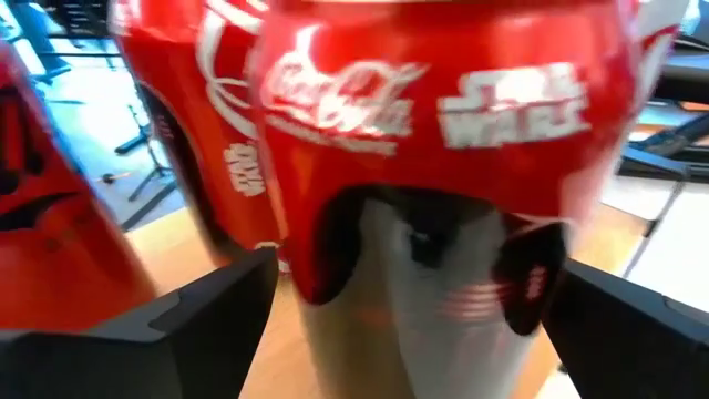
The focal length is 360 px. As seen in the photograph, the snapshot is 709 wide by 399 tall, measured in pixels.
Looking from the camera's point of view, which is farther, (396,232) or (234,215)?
(234,215)

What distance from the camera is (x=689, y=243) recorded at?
0.366 meters

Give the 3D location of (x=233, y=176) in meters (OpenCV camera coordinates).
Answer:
(-0.043, -0.009, 0.124)

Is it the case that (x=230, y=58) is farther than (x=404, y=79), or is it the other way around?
(x=230, y=58)

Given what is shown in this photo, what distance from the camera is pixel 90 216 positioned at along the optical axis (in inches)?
4.47

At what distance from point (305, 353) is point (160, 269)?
0.090m

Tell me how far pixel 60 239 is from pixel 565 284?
0.453 ft

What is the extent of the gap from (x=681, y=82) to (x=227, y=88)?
2.537 feet

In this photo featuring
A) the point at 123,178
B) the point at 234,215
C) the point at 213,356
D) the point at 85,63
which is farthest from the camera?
the point at 85,63

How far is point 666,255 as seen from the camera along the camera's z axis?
0.355 m

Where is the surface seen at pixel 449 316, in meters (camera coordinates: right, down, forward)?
(0.017, 0.021, 0.067)

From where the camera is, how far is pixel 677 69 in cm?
59.7

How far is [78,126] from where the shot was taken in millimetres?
2774

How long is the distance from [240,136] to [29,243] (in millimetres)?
63

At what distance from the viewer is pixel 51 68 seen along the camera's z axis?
344.1cm

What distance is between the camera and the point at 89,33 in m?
1.831

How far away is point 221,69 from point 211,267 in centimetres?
10.3

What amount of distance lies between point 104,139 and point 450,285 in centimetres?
314.4

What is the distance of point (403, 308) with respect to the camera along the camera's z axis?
0.220 ft

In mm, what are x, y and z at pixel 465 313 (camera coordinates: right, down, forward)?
(20, 21, 67)

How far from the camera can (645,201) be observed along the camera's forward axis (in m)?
0.422

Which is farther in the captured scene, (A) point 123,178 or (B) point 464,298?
(A) point 123,178

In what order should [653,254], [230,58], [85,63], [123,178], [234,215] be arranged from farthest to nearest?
[85,63], [123,178], [653,254], [234,215], [230,58]
